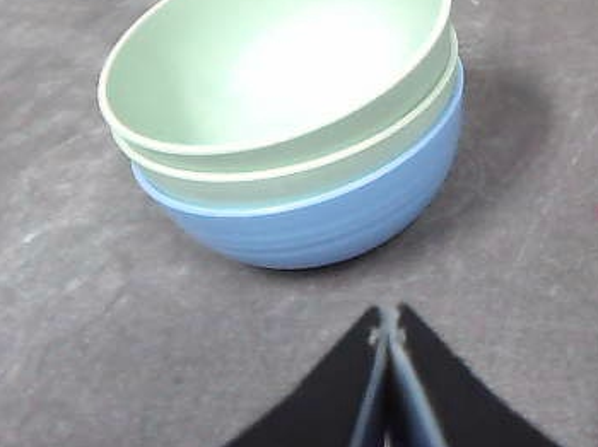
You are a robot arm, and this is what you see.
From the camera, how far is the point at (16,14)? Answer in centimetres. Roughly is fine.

Looks like 63 centimetres.

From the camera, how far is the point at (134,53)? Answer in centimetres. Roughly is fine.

Looks like 31 centimetres.

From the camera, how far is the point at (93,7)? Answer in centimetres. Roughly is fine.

Looks like 60 centimetres.

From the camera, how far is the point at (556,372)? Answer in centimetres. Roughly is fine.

Looks like 24 centimetres.

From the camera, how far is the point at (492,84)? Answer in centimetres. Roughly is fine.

Looks like 37 centimetres.

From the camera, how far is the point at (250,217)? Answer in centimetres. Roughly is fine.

Looks like 26 centimetres.

